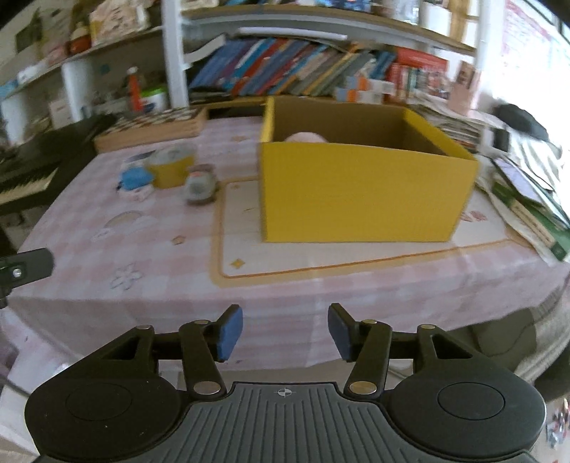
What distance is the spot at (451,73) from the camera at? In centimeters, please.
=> ~72.7cm
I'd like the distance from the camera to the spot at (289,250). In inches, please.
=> ~11.4in
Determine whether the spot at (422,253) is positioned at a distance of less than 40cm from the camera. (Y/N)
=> Y
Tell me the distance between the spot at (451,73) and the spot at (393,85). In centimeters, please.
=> ~36.7cm
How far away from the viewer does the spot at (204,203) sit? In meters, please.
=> ~0.354m
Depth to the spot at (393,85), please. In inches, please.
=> ~26.3in
